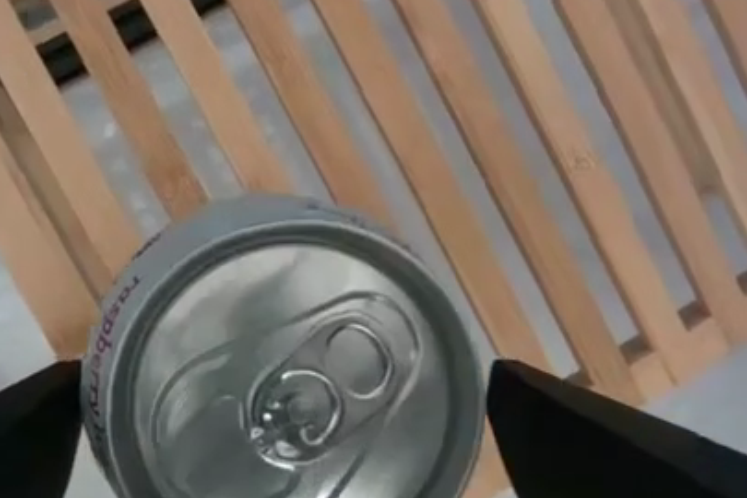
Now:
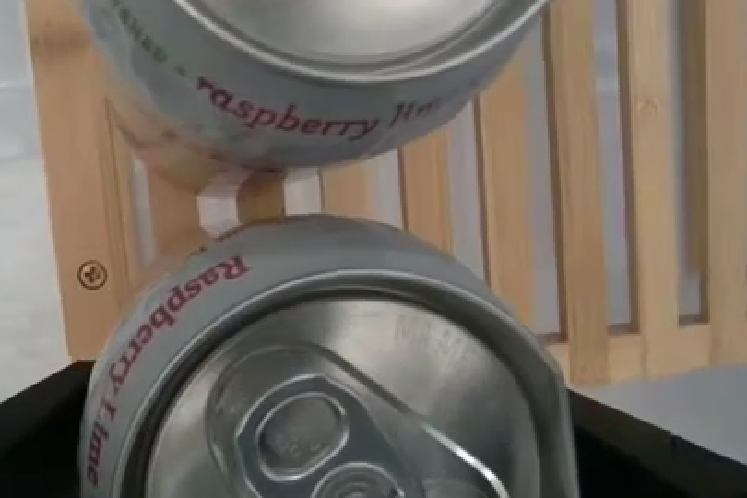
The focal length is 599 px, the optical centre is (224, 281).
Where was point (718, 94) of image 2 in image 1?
[632, 127]
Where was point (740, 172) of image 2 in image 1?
[681, 181]
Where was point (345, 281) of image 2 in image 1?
moved
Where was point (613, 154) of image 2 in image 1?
[565, 214]
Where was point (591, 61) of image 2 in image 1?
[512, 151]
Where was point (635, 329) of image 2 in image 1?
[648, 349]
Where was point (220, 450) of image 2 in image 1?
moved
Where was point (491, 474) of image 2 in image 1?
moved
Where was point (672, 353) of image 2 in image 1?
[690, 355]
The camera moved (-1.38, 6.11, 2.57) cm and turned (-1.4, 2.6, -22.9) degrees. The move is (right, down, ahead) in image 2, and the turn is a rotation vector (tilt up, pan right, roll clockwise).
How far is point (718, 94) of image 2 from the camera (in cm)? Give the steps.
Match in image 1: (632, 127)
Lens distortion: small
Corrected for the turn = (632, 127) rotated by (1.4, -2.6, 22.9) degrees = (625, 278)
Parallax in y = 278 − 94 = 184 px
Pixels from centre = 278 − 281 = -3 px
Depth = (focal length × move down − pixels from centre × move ahead) / parallax = (599 × 6.11 − (-3) × 2.57) / 184 = (3659.89 − (-7.71)) / 184 = 3667.6 / 184 = 19.9 cm
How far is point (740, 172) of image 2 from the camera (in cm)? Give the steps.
Match in image 1: (681, 181)
Lens distortion: too large to triangulate
Estimated depth ≈ 20.0 cm
